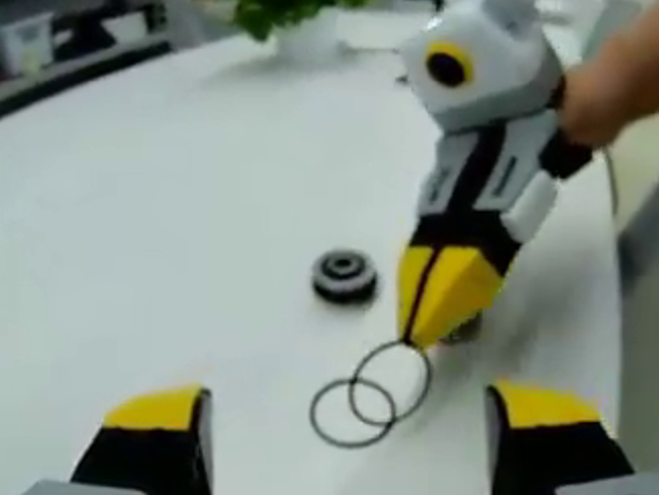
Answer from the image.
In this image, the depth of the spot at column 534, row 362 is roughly 22.9cm.
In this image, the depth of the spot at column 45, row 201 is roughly 42.9cm.
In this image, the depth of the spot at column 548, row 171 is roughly 18.9cm.
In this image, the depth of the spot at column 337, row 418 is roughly 21.4cm.
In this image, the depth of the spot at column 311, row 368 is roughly 24.3cm.
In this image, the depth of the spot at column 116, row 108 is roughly 73.9cm.
